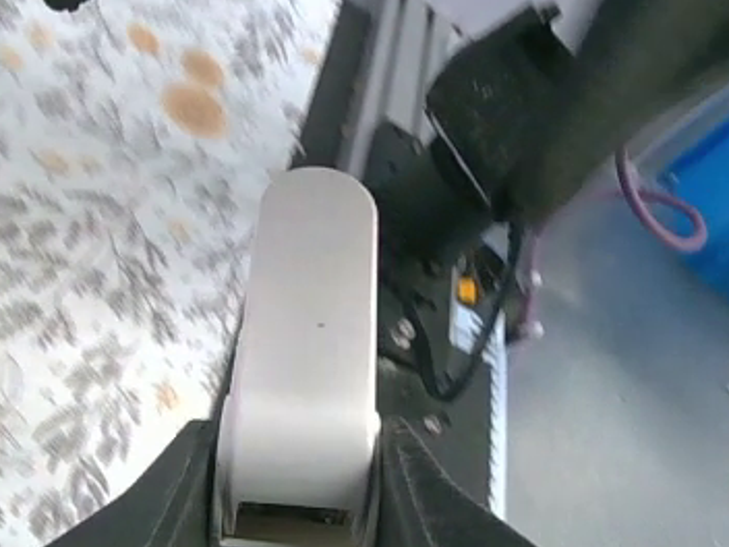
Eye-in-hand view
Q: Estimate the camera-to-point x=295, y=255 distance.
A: 13.9 cm.
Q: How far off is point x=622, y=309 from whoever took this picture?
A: Roughly 62.8 cm.
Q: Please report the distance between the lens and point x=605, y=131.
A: Around 10.2 cm.
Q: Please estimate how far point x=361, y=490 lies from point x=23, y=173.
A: It comes to 30.7 cm.
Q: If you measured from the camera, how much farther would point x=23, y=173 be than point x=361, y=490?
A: Point x=23, y=173 is farther by 25.0 cm.
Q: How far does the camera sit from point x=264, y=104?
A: Somewhere near 51.3 cm.
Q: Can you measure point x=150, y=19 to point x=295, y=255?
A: I get 40.6 cm.
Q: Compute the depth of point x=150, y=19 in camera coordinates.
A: Depth: 49.6 cm.
